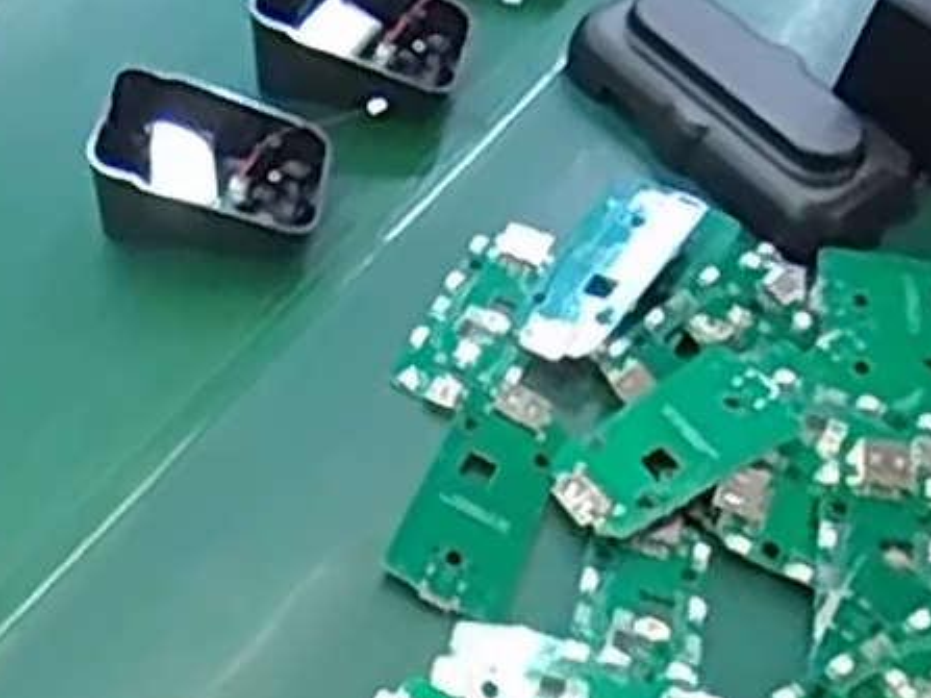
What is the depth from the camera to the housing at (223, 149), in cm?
46.2
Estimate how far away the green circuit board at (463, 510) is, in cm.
39.7
